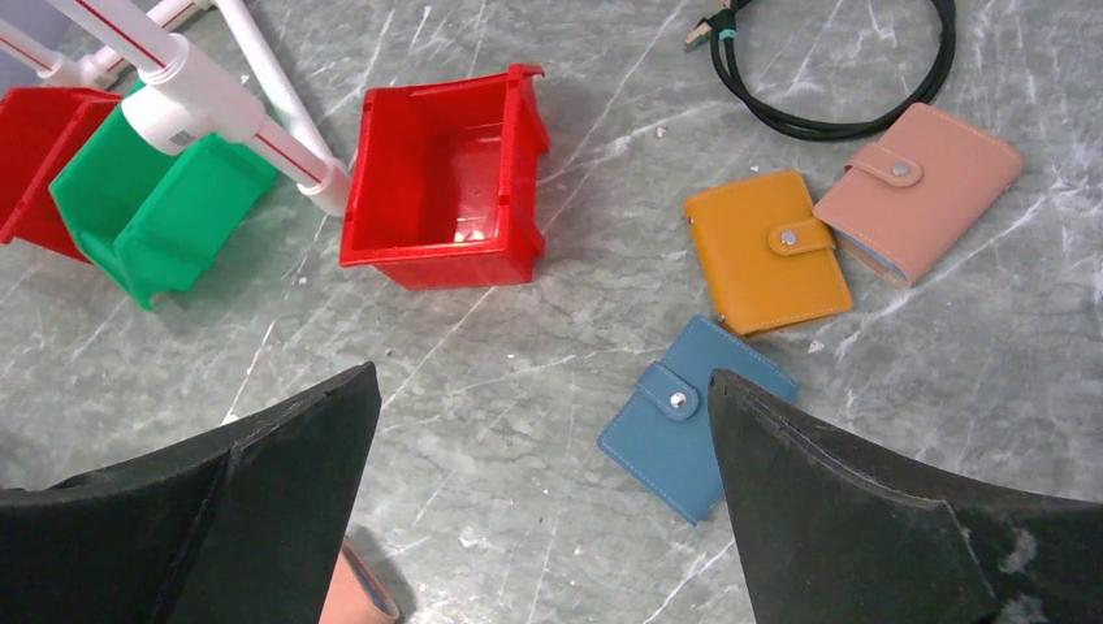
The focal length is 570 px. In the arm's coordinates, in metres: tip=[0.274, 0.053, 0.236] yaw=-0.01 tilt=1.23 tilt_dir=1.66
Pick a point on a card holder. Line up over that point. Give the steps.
Card holder: pixel (929, 176)
Going straight down, the gripper lands at: (644, 454)
Gap right in the image ≈ 0.185 m
Gap up in the image ≈ 0.164 m
Image right, in the arm's axes = (cos(yaw), sin(yaw)) = (cos(-0.01), sin(-0.01)) = (1.000, -0.010)
Image up, in the arm's axes = (-sin(yaw), cos(yaw)) = (0.010, 1.000)
Move = gap right * image right + gap up * image up = 0.185 * (1.000, -0.010) + 0.164 * (0.010, 1.000) = (0.187, 0.162) m
New position = tip + move = (0.274, 0.053) + (0.187, 0.162) = (0.461, 0.215) m
Distance to move = sqrt(0.187^2 + 0.162^2) = 0.247 m
Lined up before the move (within 0.02 m)? 0.247 >= 0.02, so no
